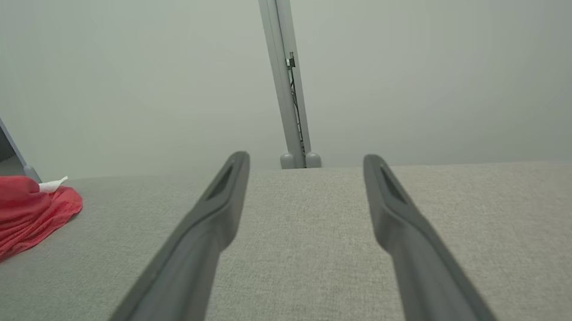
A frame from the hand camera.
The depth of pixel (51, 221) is 417 millimetres.
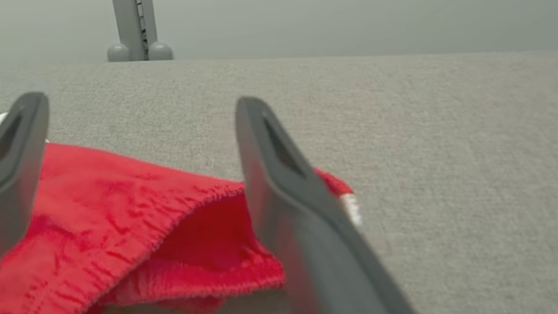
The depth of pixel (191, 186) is 197 millimetres.
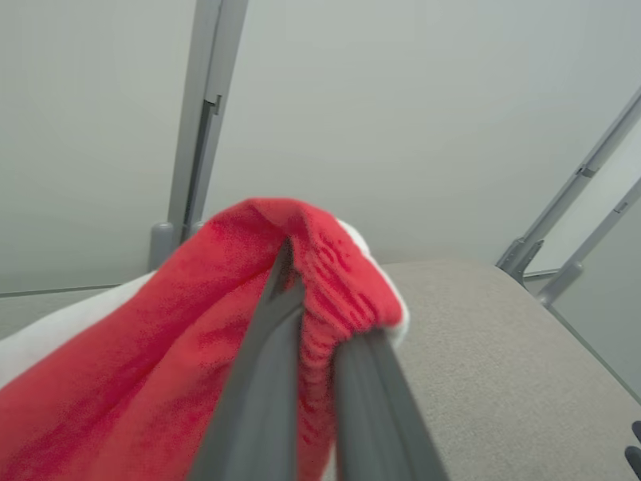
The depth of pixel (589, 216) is 1138 millimetres.
